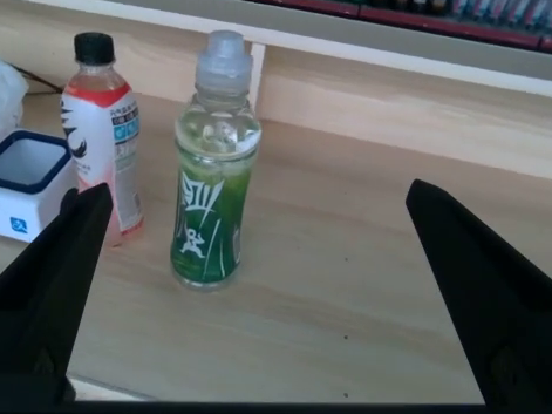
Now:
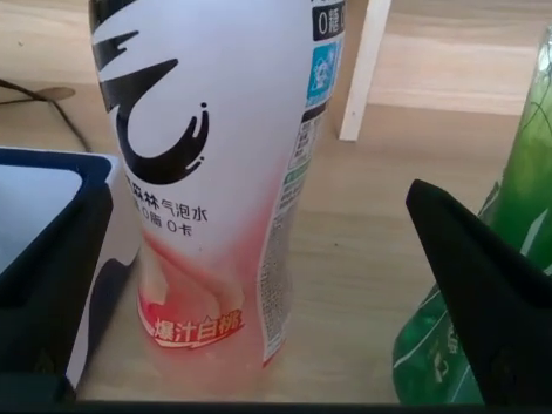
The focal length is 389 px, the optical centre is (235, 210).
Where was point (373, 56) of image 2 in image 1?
[253, 97]
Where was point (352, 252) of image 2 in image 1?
hidden
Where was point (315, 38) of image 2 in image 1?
[114, 124]
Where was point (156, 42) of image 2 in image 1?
[72, 122]
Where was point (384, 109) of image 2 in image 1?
[279, 126]
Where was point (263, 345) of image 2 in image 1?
[120, 223]
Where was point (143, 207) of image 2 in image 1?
[75, 164]
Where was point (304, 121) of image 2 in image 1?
[116, 145]
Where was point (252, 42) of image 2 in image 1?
[95, 125]
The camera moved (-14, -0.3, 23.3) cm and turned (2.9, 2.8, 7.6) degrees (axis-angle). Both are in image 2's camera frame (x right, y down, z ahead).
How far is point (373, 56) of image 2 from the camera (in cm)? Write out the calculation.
In image 1: (253, 97)
Lens distortion: small
With the camera's turn undone = (253, 97) rotated by (-2.9, -2.8, -7.6) degrees = (220, 118)
Disparity in x = 220 - 373 = -153 px
Pixels from centre = 220 - 235 = -15 px
Depth = (focal length × move right - pixels from centre × move ahead) / disparity = (389 × (-14) - (-15) × 23.3) / (-153) = (-5446 - (-349.5)) / (-153) = -5096.5 / (-153) = 33.3 cm
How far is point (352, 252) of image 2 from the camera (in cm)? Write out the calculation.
In image 1: hidden, so can't triangulate
Estimated depth ≈ 24.8 cm
